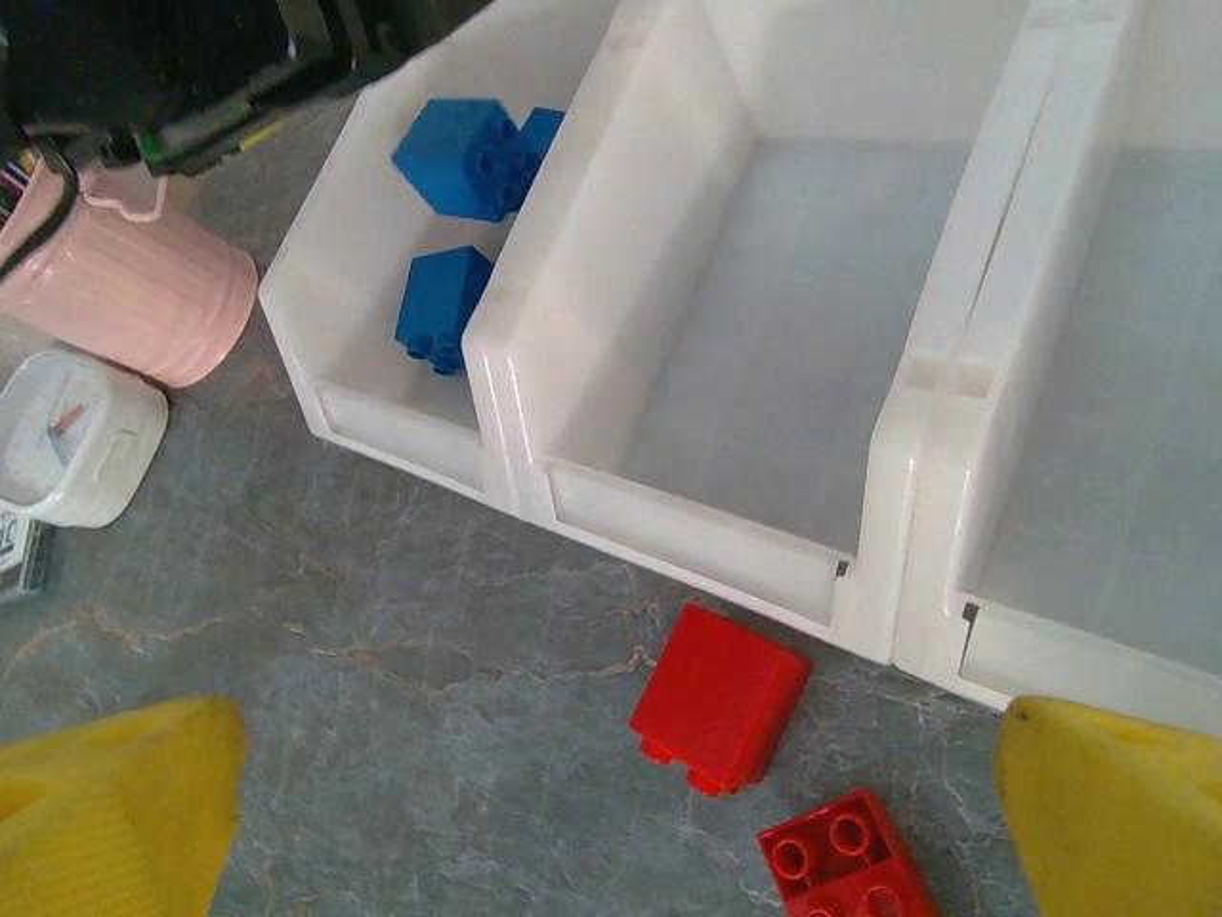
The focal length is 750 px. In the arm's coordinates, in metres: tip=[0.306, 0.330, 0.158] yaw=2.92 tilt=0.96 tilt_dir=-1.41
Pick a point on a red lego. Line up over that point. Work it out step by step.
Red lego: at (722, 698)
Where the gripper would land: (856, 757)
Offset right in the picture: about -0.026 m
Offset up in the picture: about 0.015 m
Picture right, in the arm's axes = (cos(yaw), sin(yaw)) = (cos(2.92), sin(2.92)) = (-0.976, 0.220)
Picture up, in the arm's axes = (-sin(yaw), cos(yaw)) = (-0.220, -0.976)
Move = offset right * picture right + offset up * picture up = -0.026 * (-0.976, 0.220) + 0.015 * (-0.220, -0.976) = (0.022, -0.020) m
Target = tip + move = (0.306, 0.330) + (0.022, -0.020) = (0.328, 0.310) m
Length of the move = sqrt(0.022^2 + (-0.020)^2) = 0.030 m
Lined up to begin with (within 0.02 m)? 0.030 >= 0.02, so no
